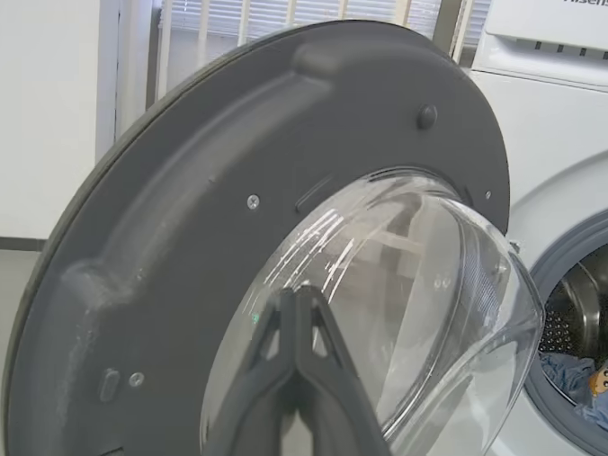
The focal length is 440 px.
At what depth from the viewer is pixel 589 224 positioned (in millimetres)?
450

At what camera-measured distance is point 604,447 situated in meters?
0.507

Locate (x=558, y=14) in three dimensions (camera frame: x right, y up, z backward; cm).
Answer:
(24.4, 20.4, -41.2)

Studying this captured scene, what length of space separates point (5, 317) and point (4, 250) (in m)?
0.375

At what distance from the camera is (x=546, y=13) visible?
41.5 cm

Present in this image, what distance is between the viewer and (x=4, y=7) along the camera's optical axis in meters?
1.073

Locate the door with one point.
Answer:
[273,142]

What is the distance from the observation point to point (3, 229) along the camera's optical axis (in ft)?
4.161

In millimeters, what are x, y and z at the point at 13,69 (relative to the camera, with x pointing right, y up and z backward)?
(-758, 412, -1130)

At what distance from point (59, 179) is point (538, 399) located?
49.67 inches

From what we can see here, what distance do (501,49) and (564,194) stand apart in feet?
0.529

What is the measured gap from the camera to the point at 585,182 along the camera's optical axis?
0.438 meters

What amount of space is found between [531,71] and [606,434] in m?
0.440

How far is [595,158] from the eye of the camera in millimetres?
422

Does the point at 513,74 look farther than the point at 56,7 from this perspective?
No

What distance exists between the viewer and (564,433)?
1.694 ft

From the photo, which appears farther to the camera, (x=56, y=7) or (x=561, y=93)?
(x=56, y=7)
